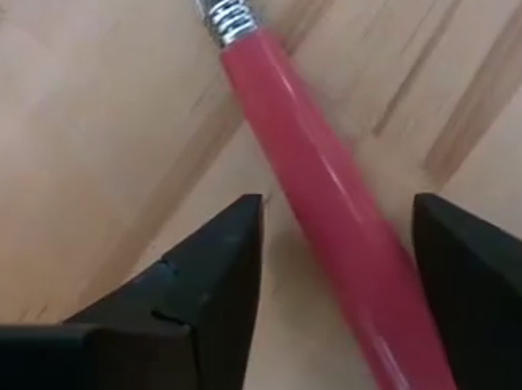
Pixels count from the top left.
I need the distance between the fingertips and the red handle at pixel (x=334, y=228). Use centimetres.
1.0
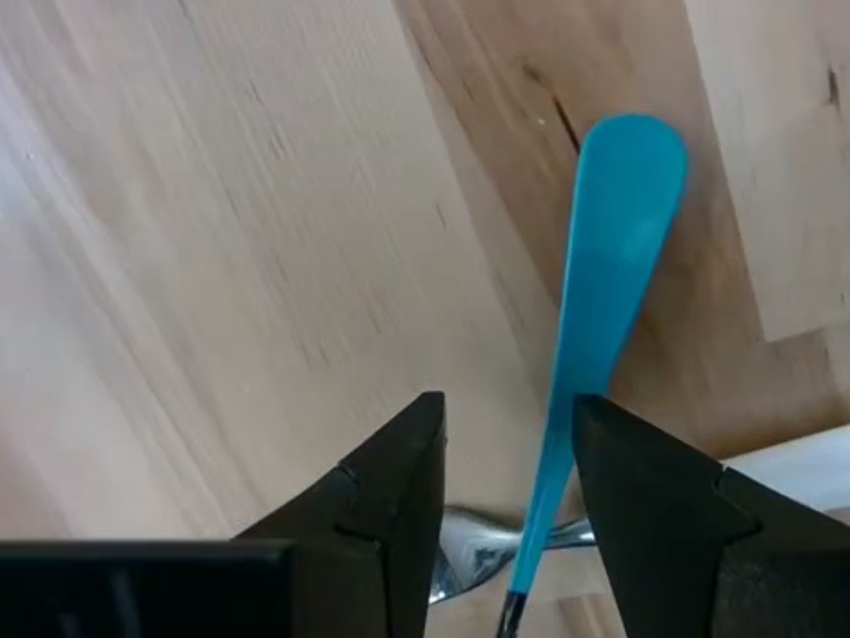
I need the distance between the fingertips and the teal fork at pixel (x=609, y=275). Use centimetres.
3.2
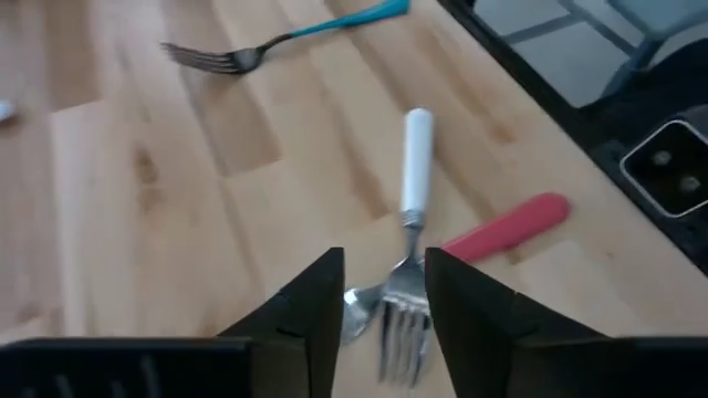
I need the distance between the fingertips and the white-handled fork at pixel (x=417, y=156). Use centimetres.
12.5
